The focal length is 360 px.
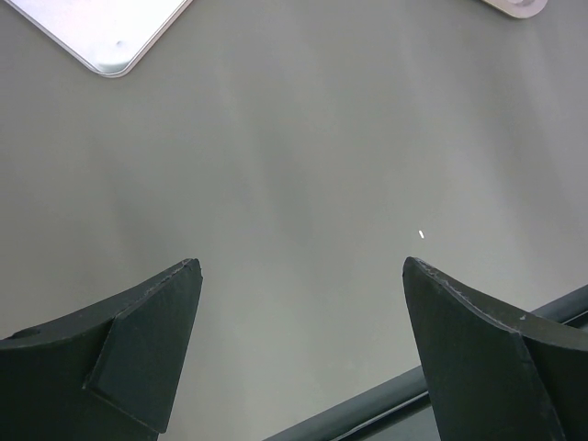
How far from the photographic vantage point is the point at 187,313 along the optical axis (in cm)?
13.2

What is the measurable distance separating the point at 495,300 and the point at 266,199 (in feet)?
0.753

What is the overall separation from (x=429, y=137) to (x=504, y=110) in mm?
91

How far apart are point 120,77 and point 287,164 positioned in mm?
149

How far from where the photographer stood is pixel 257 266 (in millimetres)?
307

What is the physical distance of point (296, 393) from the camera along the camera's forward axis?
1.034 feet

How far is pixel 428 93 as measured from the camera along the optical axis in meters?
0.340

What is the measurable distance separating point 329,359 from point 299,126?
8.23 inches

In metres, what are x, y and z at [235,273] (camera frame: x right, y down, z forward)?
(-0.053, 0.044, 0.303)

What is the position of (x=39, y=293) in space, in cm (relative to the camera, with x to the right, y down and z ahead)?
(-19.8, 5.5, 27.0)

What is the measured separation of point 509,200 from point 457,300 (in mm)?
318

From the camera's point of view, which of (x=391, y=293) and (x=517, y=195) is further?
(x=517, y=195)

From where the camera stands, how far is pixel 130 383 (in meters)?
0.089

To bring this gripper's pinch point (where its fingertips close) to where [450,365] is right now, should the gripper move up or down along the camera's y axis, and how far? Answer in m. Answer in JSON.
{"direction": "down", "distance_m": 0.022}

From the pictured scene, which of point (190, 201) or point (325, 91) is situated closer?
point (190, 201)

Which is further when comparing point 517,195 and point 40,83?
point 517,195

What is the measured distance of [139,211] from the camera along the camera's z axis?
286 mm

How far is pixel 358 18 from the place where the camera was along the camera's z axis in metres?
0.325

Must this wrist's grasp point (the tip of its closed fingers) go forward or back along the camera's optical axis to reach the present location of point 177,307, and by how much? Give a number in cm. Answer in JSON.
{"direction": "back", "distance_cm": 2.7}

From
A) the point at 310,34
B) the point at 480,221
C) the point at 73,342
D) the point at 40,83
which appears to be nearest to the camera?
the point at 73,342

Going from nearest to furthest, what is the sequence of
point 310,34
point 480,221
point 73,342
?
1. point 73,342
2. point 310,34
3. point 480,221

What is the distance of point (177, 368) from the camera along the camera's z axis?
123mm

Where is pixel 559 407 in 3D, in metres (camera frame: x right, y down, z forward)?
(0.044, 0.032, 0.060)

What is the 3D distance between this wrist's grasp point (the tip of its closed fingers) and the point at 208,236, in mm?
167

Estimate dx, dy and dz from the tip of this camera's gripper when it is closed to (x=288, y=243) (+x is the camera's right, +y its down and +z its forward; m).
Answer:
(-0.009, 0.001, 0.163)

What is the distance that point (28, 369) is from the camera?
0.186ft

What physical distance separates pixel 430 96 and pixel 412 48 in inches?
1.91
